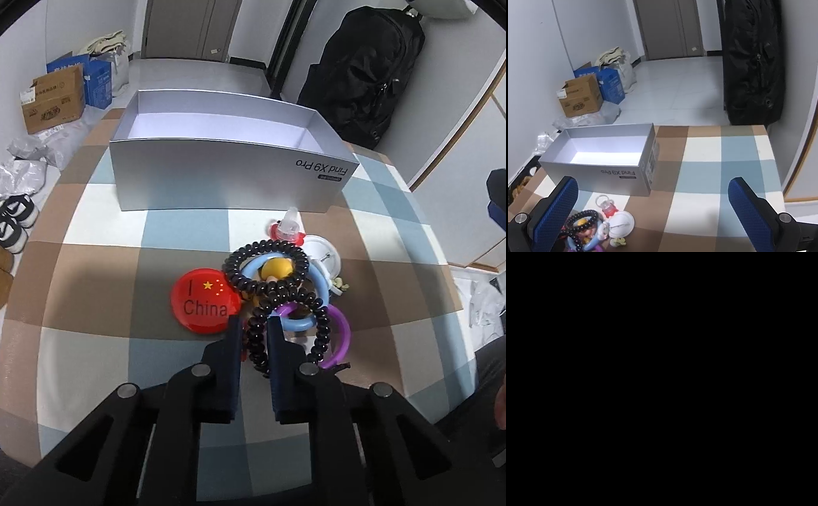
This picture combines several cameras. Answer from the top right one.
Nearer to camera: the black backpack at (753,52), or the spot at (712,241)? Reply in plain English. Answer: Of the black backpack at (753,52) and the spot at (712,241), nearest the camera position is the spot at (712,241).
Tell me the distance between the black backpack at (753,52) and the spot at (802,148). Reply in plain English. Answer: Taking depth into account, the black backpack at (753,52) and the spot at (802,148) are 24.9cm apart.
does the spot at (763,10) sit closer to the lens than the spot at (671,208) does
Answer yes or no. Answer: no
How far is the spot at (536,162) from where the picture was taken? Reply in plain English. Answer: From the look of it, the spot at (536,162) is 93.9cm from the camera.
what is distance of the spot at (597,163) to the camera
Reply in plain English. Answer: The spot at (597,163) lies at roughly 31.7cm from the camera.
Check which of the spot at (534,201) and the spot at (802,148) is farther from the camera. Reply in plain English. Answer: Between the spot at (802,148) and the spot at (534,201), the one that lies farther from the camera is the spot at (802,148).
